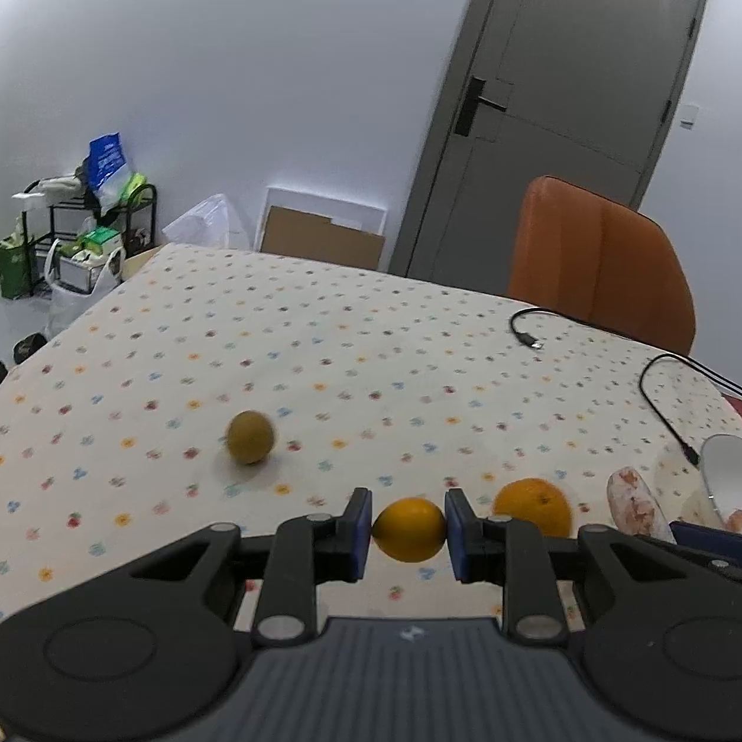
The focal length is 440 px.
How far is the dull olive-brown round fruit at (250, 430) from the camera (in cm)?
22.0
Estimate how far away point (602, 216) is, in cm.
63.9
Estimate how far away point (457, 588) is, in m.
0.19
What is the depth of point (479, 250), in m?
1.61
